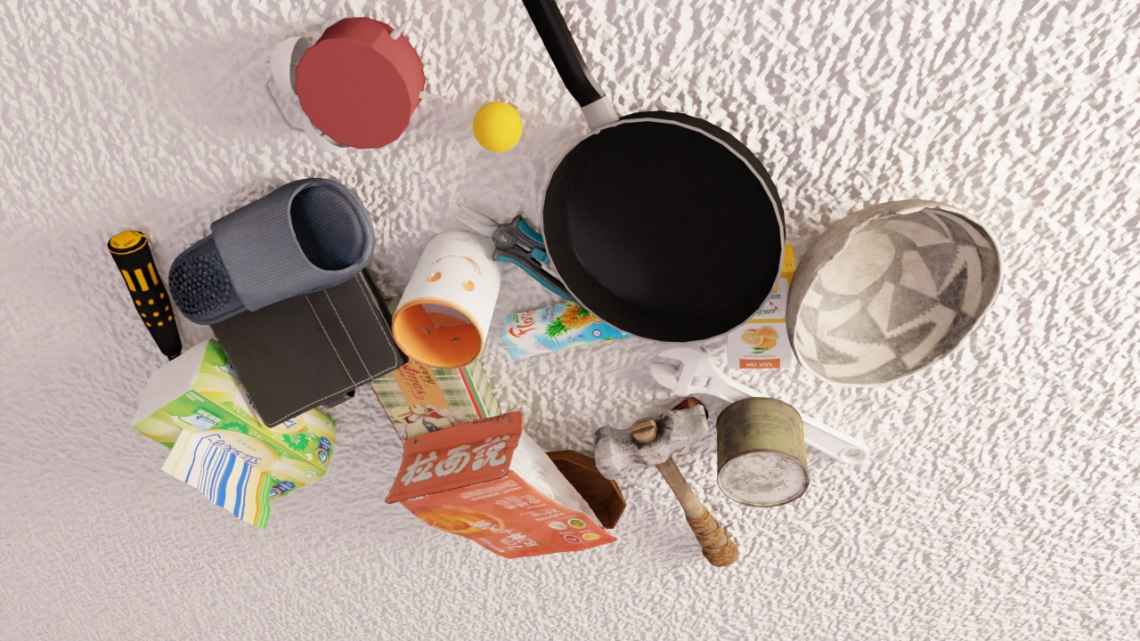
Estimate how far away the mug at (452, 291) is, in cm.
74.7
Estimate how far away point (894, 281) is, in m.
0.64
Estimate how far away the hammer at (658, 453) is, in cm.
92.5
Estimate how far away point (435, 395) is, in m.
0.84
